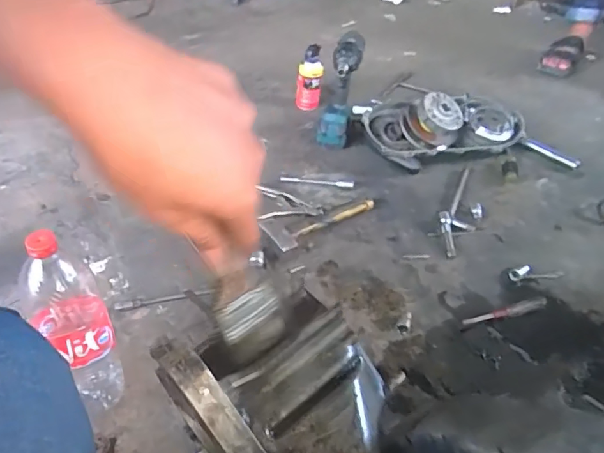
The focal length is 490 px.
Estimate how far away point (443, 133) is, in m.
1.167
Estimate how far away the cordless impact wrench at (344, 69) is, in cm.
124.4
